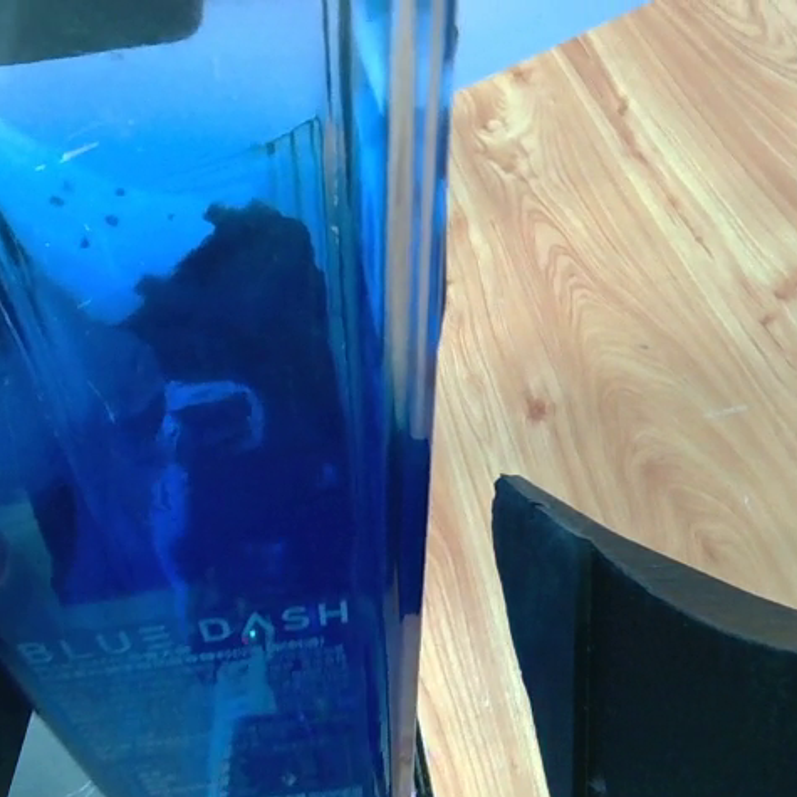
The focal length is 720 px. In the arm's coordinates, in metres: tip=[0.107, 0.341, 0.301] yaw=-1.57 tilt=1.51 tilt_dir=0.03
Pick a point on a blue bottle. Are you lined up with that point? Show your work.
Blue bottle: at (49, 218)
Going straight down, the gripper lands at: (510, 750)
Gap right in the picture ≈ 0.021 m (as if seen from straight overhead; perspective puts the point's pixel left of the landing spot)
Gap up in the picture ≈ -0.027 m (as if seen from straight overhead; perspective puts the point's pixel above the landing spot)
Picture right, in the arm's axes = (cos(yaw), sin(yaw)) = (cos(-1.57), sin(-1.57)) = (0.001, -1.000)
Picture up, in the arm's axes = (-sin(yaw), cos(yaw)) = (1.000, 0.001)
Move = gap right * picture right + gap up * picture up = 0.021 * (0.001, -1.000) + (-0.027) * (1.000, 0.001) = (-0.027, -0.021) m
Target = tip + move = (0.107, 0.341) + (-0.027, -0.021) = (0.080, 0.320) m
Distance to move = sqrt((-0.027)^2 + (-0.021)^2) = 0.034 m
Lined up (within 0.02 m)? 0.034 >= 0.02, so no
